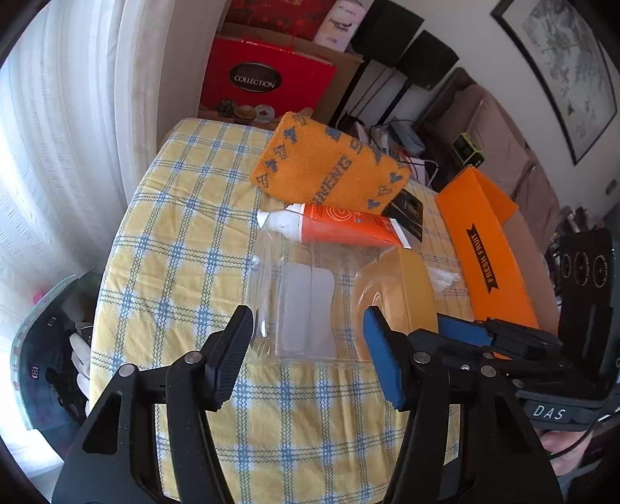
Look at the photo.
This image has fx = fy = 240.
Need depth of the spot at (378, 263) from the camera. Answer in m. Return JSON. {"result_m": 0.186}
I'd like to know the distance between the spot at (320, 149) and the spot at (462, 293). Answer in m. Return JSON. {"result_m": 0.262}
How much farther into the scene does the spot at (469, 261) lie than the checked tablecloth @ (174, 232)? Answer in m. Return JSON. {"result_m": 0.116}
